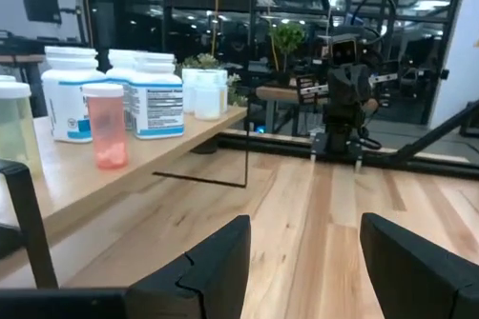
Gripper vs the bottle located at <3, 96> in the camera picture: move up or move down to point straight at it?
up
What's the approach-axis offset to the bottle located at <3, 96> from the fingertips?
99 mm
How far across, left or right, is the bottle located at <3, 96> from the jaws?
left: 181 mm
